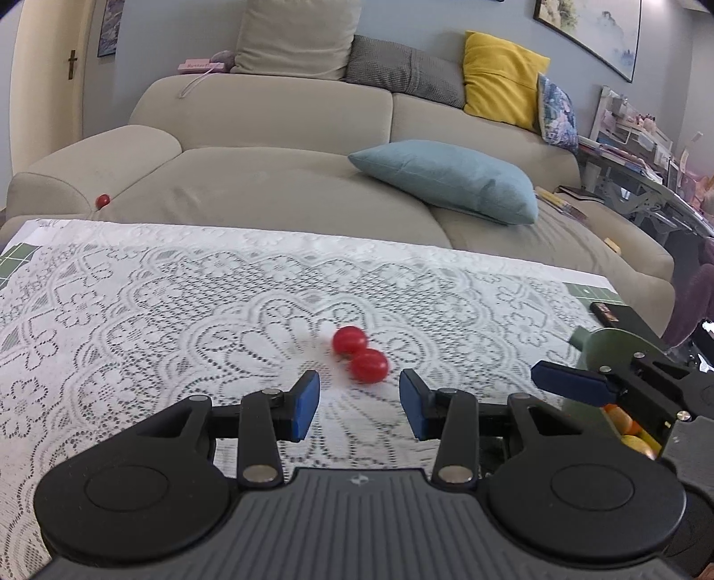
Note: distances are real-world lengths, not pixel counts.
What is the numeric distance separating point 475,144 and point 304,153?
2.289 ft

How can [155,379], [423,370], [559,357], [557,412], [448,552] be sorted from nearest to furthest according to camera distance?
1. [448,552]
2. [557,412]
3. [155,379]
4. [423,370]
5. [559,357]

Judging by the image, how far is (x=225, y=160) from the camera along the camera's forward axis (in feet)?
2.46

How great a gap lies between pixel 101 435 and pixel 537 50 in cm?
188.9

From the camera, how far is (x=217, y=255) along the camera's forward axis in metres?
0.40

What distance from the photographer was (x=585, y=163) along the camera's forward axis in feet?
4.32

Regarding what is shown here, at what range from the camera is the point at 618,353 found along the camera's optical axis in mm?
268

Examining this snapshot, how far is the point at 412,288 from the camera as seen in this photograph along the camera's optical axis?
1.365ft

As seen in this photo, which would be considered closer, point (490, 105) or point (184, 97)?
point (184, 97)

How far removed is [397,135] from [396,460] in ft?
3.77

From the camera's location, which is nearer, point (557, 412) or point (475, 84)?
point (557, 412)

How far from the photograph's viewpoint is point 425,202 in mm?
781

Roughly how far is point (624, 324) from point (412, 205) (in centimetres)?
49.2

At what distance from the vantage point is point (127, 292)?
30.9cm

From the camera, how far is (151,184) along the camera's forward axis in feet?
1.93

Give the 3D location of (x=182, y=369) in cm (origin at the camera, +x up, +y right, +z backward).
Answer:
(-5.9, -14.6, -24.5)

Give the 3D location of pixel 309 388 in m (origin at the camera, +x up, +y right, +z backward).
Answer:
(-0.035, -0.019, -0.123)

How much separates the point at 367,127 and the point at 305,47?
40.8 centimetres

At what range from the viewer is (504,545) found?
40mm

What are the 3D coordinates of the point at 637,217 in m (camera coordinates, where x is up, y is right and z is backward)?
(0.475, 1.644, -1.408)

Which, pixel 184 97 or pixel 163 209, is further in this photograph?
pixel 184 97

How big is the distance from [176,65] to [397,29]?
923 millimetres

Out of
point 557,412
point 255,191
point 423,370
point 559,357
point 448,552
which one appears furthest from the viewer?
point 255,191
